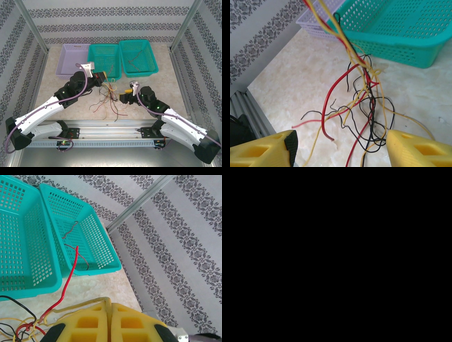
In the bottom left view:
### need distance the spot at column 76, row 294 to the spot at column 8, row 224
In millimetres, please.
Roughly 305 millimetres.

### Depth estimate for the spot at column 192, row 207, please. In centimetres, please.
Roughly 62.4 centimetres.

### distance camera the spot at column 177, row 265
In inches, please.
Roughly 25.8 inches.

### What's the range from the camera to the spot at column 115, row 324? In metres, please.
Roughly 0.064 metres.

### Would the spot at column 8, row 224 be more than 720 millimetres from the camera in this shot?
No.

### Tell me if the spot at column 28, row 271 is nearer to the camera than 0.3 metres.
No.

